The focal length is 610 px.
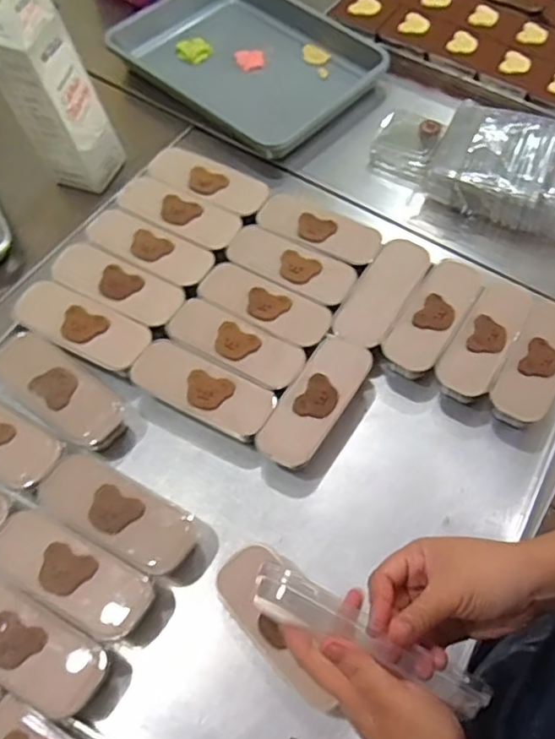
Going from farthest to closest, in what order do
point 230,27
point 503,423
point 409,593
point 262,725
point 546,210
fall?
point 230,27 → point 546,210 → point 503,423 → point 262,725 → point 409,593

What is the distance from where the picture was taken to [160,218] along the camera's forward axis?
0.779 m

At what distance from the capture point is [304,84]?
0.940 m

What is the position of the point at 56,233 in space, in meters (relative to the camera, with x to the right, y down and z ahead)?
(-0.271, -0.169, 0.851)

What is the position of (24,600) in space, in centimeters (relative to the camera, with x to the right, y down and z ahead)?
(-21.7, 20.8, 57.4)

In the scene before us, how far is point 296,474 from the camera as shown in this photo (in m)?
0.645

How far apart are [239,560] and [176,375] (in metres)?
0.215

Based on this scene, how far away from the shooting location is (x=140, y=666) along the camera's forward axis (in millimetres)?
575

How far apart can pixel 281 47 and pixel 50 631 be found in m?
0.840

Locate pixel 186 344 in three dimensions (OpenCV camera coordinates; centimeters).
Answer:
(-9.2, -2.4, 69.7)

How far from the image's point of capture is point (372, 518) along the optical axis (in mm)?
626

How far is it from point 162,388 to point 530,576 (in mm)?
441

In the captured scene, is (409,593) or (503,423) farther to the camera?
(503,423)

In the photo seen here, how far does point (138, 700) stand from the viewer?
1.832 feet

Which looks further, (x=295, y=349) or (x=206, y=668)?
(x=295, y=349)

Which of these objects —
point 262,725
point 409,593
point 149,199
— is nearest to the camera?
point 409,593

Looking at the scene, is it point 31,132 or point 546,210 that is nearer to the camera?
point 546,210

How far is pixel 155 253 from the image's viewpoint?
75.5cm

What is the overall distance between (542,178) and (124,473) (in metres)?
0.589

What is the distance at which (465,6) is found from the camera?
3.005 ft

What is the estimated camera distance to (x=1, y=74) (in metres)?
0.741

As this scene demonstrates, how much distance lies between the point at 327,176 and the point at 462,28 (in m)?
0.330

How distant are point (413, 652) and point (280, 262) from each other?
49.7 centimetres
